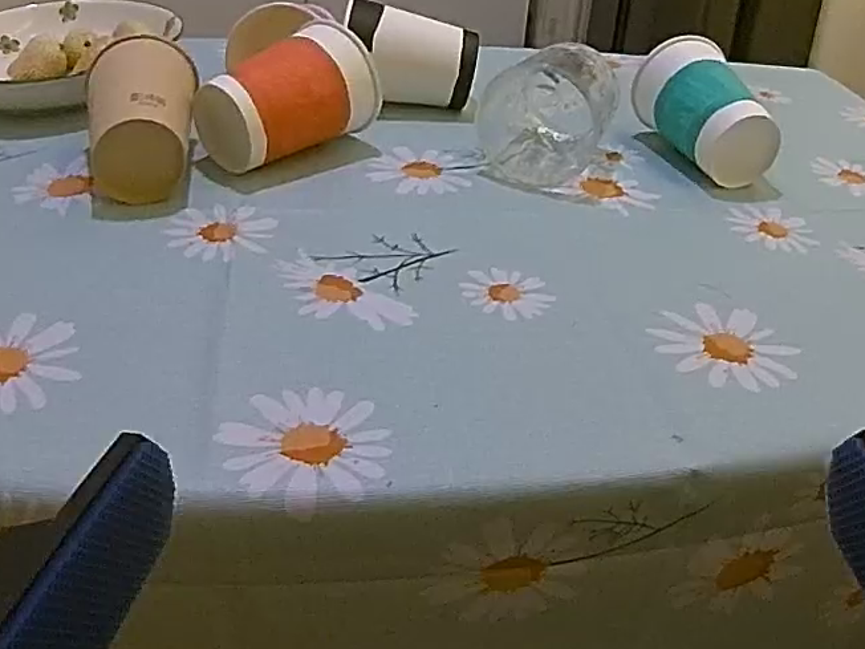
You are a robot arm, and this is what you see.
**Going to the teal-banded white cup at column 689, row 96 after the orange-sleeved cup at column 305, row 89, would the gripper head right or left?
[A] right
[B] left**
A

**If the orange-sleeved cup at column 305, row 89 were pushed toward the left edge of the photo, would it get horizontally farther from the teal-banded white cup at column 689, row 96?
[A] yes
[B] no**
A

